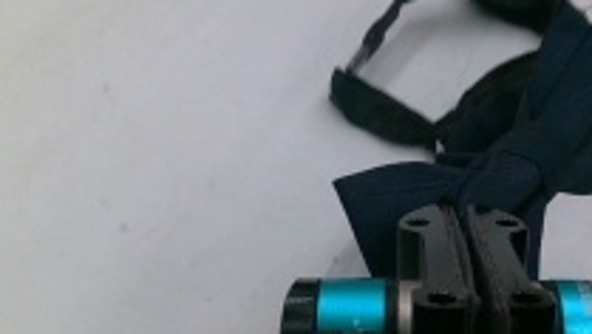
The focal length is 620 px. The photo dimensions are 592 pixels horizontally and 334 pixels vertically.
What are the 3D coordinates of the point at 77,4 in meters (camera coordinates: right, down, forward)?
(-0.087, -0.066, 0.278)

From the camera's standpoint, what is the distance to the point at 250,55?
262mm

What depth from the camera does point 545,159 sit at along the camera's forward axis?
144 millimetres

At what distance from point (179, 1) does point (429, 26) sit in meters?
0.107

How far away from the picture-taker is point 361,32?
10.67 inches

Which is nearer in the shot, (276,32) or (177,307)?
(177,307)

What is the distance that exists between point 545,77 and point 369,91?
0.293 ft

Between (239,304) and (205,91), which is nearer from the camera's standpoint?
(239,304)

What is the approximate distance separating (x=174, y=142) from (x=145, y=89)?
2.9cm

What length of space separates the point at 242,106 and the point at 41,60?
0.079 metres

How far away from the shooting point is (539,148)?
0.145 m

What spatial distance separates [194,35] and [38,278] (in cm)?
11.6

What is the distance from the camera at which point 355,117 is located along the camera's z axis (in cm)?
23.7

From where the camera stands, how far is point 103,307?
0.648 ft

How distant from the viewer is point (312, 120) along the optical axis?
242mm

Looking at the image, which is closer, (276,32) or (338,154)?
(338,154)

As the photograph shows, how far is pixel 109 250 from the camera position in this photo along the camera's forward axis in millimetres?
209

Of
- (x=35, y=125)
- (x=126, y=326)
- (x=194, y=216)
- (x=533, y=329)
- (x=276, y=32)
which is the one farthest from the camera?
(x=276, y=32)

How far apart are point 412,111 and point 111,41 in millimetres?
123

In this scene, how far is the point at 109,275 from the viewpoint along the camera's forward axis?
0.204m

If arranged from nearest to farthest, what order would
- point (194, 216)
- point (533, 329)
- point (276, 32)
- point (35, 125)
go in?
point (533, 329) < point (194, 216) < point (35, 125) < point (276, 32)

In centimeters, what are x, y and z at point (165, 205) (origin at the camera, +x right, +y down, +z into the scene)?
(-4.3, 1.4, 21.9)

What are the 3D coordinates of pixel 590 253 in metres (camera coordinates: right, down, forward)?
(0.106, 0.030, 0.206)
